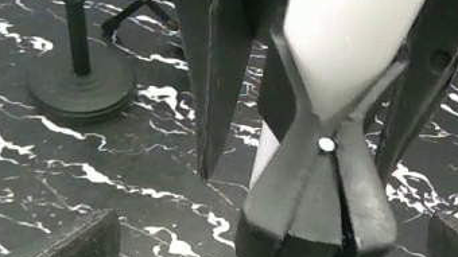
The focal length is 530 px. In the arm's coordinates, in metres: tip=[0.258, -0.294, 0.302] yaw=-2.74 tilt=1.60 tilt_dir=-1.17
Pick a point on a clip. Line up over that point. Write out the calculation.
Clip: pixel (317, 195)
Where the gripper would land: (273, 223)
Offset right in the image ≈ 0.008 m
Offset up in the image ≈ -0.002 m
Image right, in the arm's axes = (cos(yaw), sin(yaw)) = (cos(-2.74), sin(-2.74)) = (-0.920, -0.391)
Image up, in the arm's axes = (-sin(yaw), cos(yaw)) = (0.391, -0.920)
Move = offset right * image right + offset up * image up = 0.008 * (-0.920, -0.391) + (-0.002) * (0.391, -0.920) = (-0.008, -0.001) m
Target = tip + move = (0.258, -0.294) + (-0.008, -0.001) = (0.250, -0.295) m
Length of the move = sqrt((-0.008)^2 + (-0.001)^2) = 0.008 m
Lined up before the move (within 0.02 m)? 0.008 < 0.02, so yes
